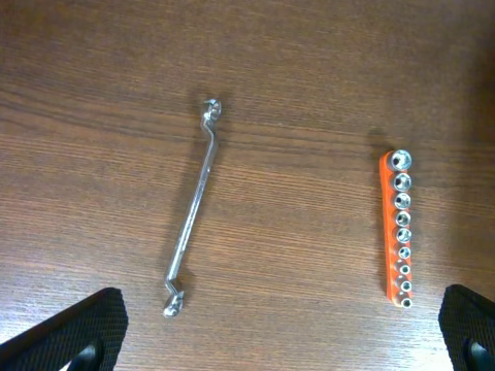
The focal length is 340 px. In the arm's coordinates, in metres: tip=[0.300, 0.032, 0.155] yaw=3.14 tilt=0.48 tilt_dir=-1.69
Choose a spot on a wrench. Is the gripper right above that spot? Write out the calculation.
Wrench: pixel (209, 116)
Spot straight below the gripper: (270, 234)
Gap right in the image ≈ -0.046 m
Gap up in the image ≈ 0.089 m
Image right, in the arm's axes = (cos(yaw), sin(yaw)) = (cos(3.14), sin(3.14)) = (-1.000, 0.002)
Image up, in the arm's axes = (-sin(yaw), cos(yaw)) = (-0.002, -1.000)
Move = gap right · image right + gap up · image up = -0.046 · (-1.000, 0.002) + 0.089 · (-0.002, -1.000) = (0.046, -0.089) m
Goal = tip + move = (0.300, 0.032) + (0.046, -0.089) = (0.346, -0.057) m
Distance to move = √(0.046² + (-0.089)²) = 0.100 m
Lined up (within 0.02 m)? 0.100 ≥ 0.02, so no
